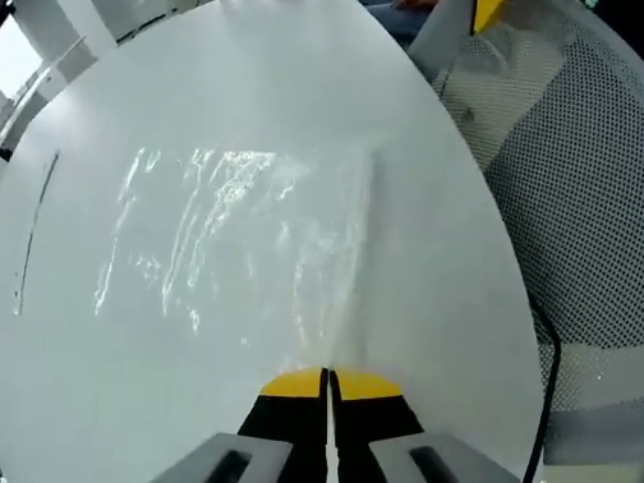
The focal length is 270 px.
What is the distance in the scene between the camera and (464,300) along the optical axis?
15.4 cm

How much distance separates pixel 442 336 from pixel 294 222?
0.124m

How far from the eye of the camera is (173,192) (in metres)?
0.211

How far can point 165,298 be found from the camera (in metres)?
0.177

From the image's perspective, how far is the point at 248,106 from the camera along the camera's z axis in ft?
0.783

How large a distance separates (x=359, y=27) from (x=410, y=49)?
0.094 metres

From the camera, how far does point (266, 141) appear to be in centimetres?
21.7

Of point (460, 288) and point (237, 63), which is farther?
point (237, 63)

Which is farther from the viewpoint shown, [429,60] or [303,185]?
[429,60]

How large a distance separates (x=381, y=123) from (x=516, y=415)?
253 millimetres

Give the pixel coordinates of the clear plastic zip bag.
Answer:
(244,242)

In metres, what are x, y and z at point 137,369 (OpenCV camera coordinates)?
(-0.145, 0.100, 0.158)

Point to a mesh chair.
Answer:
[612,191]

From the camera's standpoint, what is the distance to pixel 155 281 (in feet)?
0.598

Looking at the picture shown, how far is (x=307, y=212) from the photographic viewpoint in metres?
0.188

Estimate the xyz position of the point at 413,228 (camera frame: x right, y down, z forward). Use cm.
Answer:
(6.2, -0.9, 17.6)

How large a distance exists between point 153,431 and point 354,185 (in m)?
0.247

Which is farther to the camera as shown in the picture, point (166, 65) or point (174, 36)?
point (174, 36)

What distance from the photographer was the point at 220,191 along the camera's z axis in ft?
0.670
